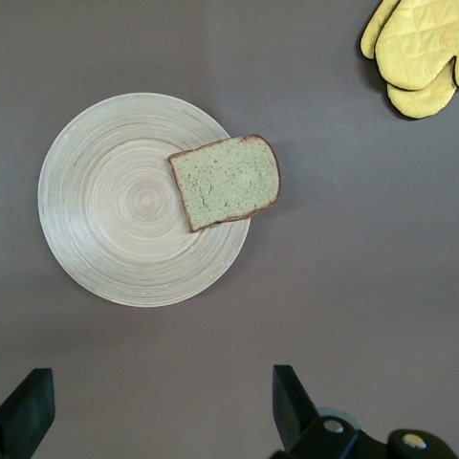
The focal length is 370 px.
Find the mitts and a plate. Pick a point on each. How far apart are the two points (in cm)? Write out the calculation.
Mitts: pixel (429, 47), depth ~ 52.6 cm
Plate: pixel (114, 206), depth ~ 55.5 cm
Gap in the image plane ~ 50.9 cm
Depth gap = 55.5 - 52.6 = 2.9 cm
Straight-line distance = sqrt(gap in the image plane**2 + depth gap**2) = sqrt(50.9**2 + 2.9**2) = 51.0 cm
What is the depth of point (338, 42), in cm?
54.6
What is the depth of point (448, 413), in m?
0.600
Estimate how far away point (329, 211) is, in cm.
56.8
